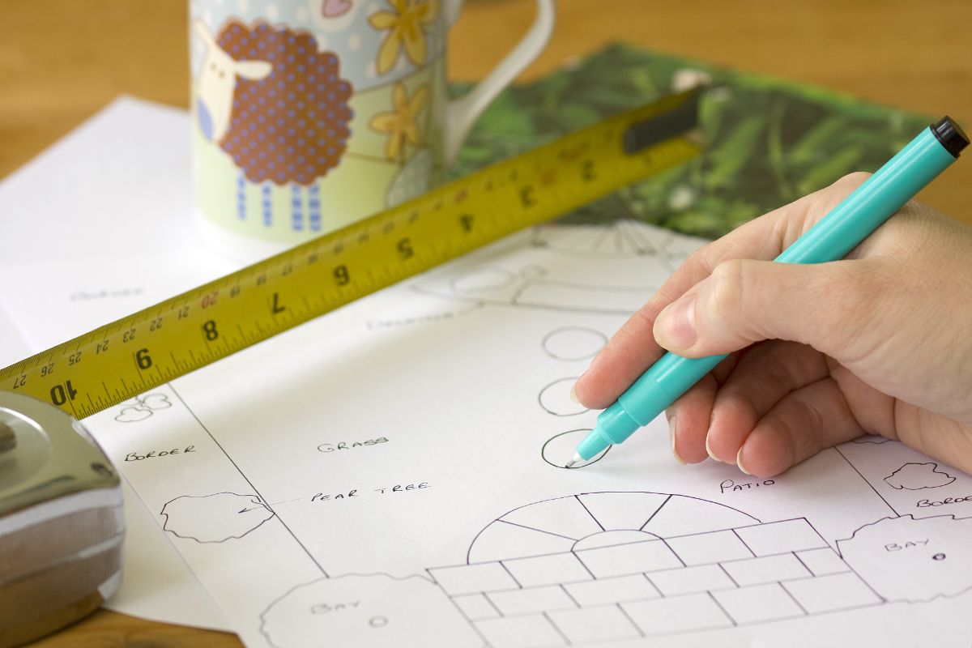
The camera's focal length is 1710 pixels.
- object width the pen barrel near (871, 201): 0.4 in
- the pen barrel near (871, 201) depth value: 16.9 in
